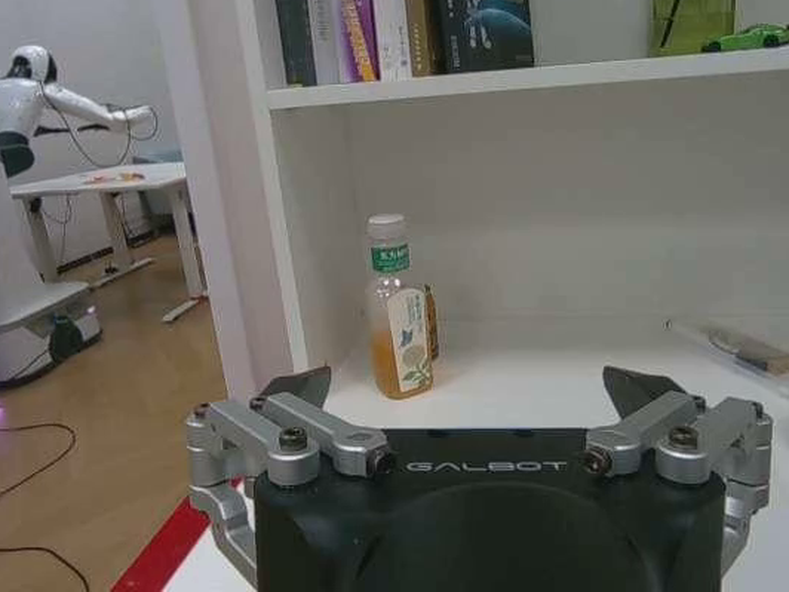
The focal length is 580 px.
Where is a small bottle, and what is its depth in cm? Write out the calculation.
Location: (395, 301)
Edge pixels: (390, 216), (404, 398)
Size in the image = sqrt((404 - 390)^2 + (398 - 216)^2) = 183 px
True size: about 20.0 cm
Depth = focal length * true size / size in the image = 580 * 20.0 / 183 = 63.4 cm
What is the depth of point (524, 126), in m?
0.757
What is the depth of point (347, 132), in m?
0.792
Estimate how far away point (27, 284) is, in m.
2.492
